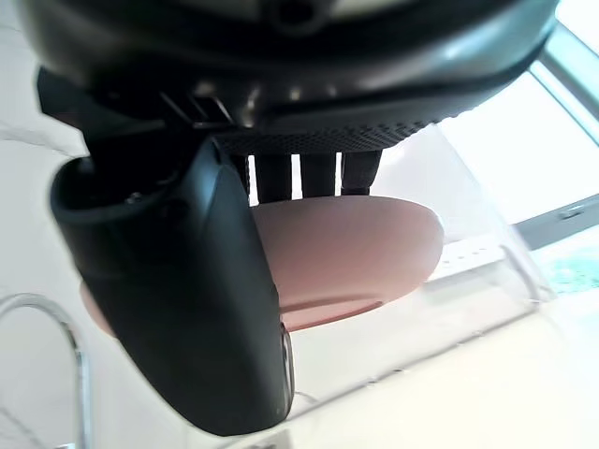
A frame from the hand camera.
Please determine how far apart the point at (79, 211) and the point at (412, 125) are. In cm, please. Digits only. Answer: 6.7
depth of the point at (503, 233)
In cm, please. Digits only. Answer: 70.8
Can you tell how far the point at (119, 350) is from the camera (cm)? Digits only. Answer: 56.6
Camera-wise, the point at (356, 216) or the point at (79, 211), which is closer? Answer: point at (79, 211)
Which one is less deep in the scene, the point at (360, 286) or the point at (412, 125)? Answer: point at (412, 125)
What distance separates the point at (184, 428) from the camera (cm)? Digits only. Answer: 51.3
